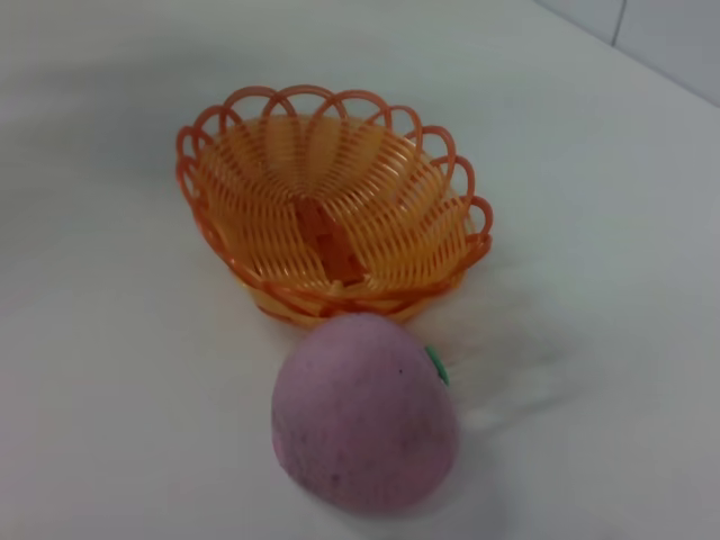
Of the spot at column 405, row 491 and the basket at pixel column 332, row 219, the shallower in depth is the spot at column 405, row 491.
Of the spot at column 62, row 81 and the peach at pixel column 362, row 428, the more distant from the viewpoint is the spot at column 62, row 81.
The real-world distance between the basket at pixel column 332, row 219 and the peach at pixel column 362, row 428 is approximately 6 inches.
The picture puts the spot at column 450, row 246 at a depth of 11 inches.
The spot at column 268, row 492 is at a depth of 9 inches.
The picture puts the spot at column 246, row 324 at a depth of 11 inches.
